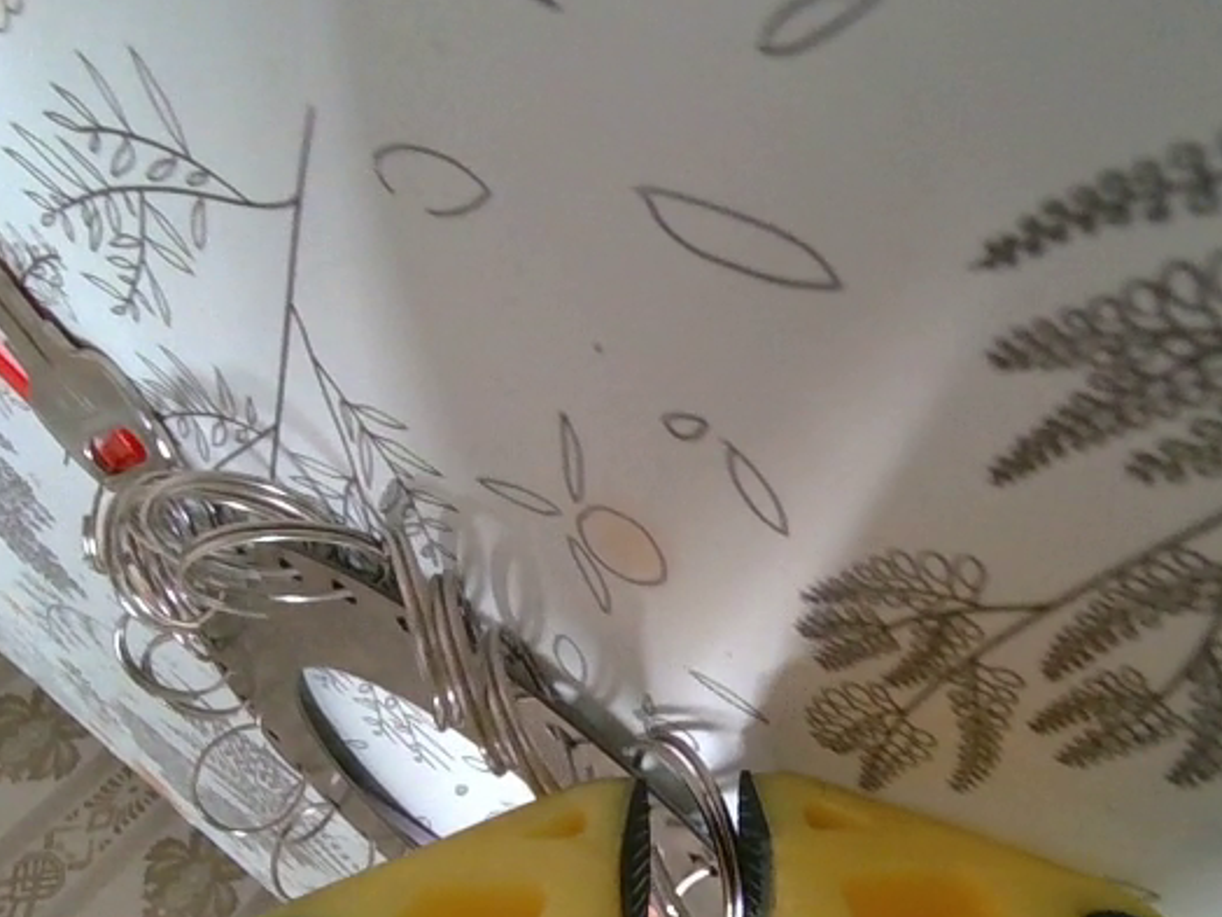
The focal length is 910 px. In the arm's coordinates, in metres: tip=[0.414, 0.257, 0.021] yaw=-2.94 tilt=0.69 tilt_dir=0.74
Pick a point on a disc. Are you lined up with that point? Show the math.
Disc: at (315, 633)
Where the gripper would land, going straight down: (713, 786)
Offset right in the picture ≈ -0.066 m
Offset up in the picture ≈ -0.020 m (as if seen from straight overhead; perspective puts the point's pixel above the landing spot)
Picture right, in the arm's axes = (cos(yaw), sin(yaw)) = (cos(-2.94), sin(-2.94)) = (-0.980, -0.200)
Picture up, in the arm's axes = (-sin(yaw), cos(yaw)) = (0.200, -0.980)
Move = offset right · picture right + offset up · picture up = -0.066 · (-0.980, -0.200) + (-0.020) · (0.200, -0.980) = (0.061, 0.033) m
New position = tip + move = (0.414, 0.257) + (0.061, 0.033) = (0.475, 0.290) m
Distance to move = √(0.061² + 0.033²) = 0.069 m
Lined up (within 0.02 m)? 0.069 ≥ 0.02, so no
